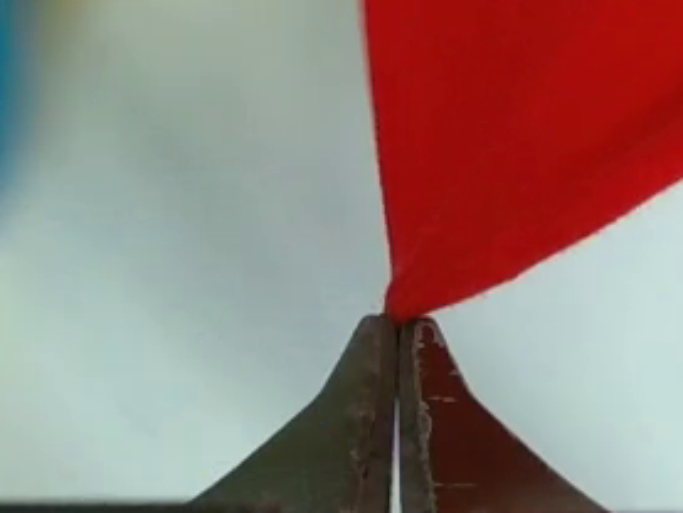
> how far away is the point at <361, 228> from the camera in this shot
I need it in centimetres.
32 centimetres.
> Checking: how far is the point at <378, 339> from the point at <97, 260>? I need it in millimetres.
245 millimetres.
